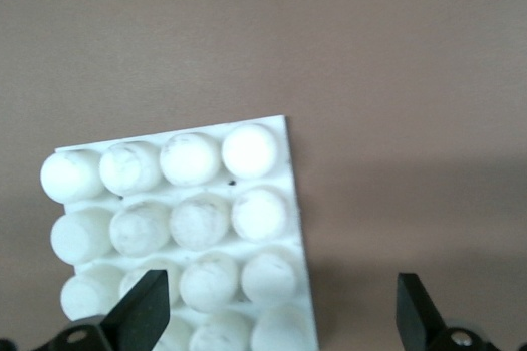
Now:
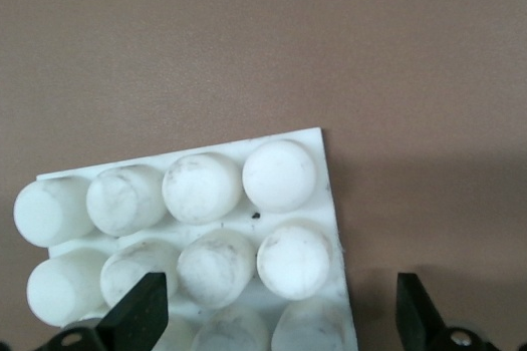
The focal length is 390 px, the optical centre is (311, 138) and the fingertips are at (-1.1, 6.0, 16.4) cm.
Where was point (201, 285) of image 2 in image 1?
[189, 232]
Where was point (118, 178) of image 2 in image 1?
[125, 150]
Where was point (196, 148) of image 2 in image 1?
[186, 129]
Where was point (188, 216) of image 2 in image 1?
[179, 180]
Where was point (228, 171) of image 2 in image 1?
[211, 148]
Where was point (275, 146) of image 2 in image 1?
[247, 129]
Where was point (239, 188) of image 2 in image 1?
[219, 160]
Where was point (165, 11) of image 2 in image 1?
[162, 19]
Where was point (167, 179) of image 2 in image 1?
[163, 152]
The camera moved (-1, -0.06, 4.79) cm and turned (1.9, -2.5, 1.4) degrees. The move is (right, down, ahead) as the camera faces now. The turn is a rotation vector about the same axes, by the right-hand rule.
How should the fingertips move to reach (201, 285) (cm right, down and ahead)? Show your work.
Match in image 1: (189, 232)
Lens distortion: small
With the camera's turn undone = (189, 232) rotated by (-1.9, 2.5, -1.4) degrees = (209, 247)
Shift in y = 247 - 285 = -38 px
Pixels from centre = 247 - 138 = 109 px
Depth = (focal length * move down - pixels from centre * move ahead) / shift = (390 * (-0.06) - 109 * 4.79) / (-38) = (-23.4 - 522.11) / (-38) = -545.51 / (-38) = 14.4 cm
Right of the camera = (x - centre x) * depth / focal length = (201 - 311) * 14.4 / 390 = -4.1 cm
Down from the camera = (y - centre y) * depth / focal length = (285 - 138) * 14.4 / 390 = 5.4 cm
From the fingertips = (right, down, depth) - fingertips = (-4.1, 5.4, 14.4) - (-1.1, 6.0, 16.4) = (-3.0, -0.6, -2.0) cm
Between the fingers? maybe
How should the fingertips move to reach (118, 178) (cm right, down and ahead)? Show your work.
Match in image 1: (125, 150)
Lens distortion: small
With the camera's turn undone = (125, 150) rotated by (-1.9, 2.5, -1.4) degrees = (146, 167)
Shift in x = 146 - 118 = 28 px
Pixels from centre = 146 - 311 = -165 px
Depth = (focal length * move right - pixels from centre * move ahead) / shift = (390 * (-1) - (-165) * 4.79) / 28 = (-390 - (-790.35)) / 28 = 400.35 / 28 = 14.3 cm
Right of the camera = (x - centre x) * depth / focal length = (118 - 311) * 14.3 / 390 = -7.1 cm
Down from the camera = (y - centre y) * depth / focal length = (178 - 138) * 14.3 / 390 = 1.5 cm
From the fingertips = (right, down, depth) - fingertips = (-7.1, 1.5, 14.3) - (-1.1, 6.0, 16.4) = (-6.0, -4.5, -2.1) cm
Between the fingers? no
